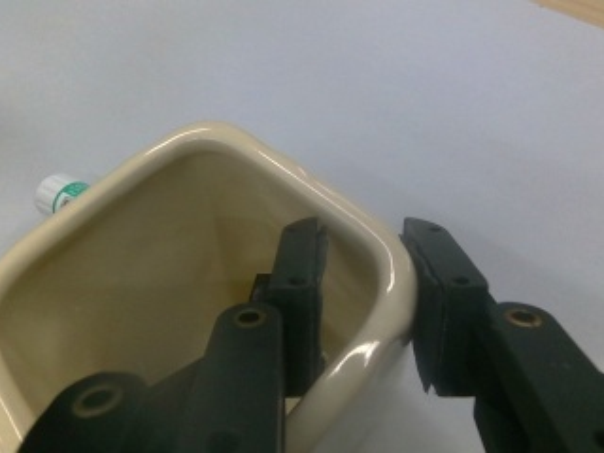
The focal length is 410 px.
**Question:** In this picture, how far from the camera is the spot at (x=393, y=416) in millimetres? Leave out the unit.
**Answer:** 165

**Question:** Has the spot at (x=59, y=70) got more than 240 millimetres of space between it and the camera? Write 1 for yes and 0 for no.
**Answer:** 1

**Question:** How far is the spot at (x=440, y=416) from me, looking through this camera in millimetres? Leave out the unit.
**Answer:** 163

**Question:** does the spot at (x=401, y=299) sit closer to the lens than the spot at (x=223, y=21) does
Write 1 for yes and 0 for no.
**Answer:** 1

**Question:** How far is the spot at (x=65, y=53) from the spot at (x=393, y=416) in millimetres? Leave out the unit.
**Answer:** 337

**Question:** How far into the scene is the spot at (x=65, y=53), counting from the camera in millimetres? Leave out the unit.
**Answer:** 317

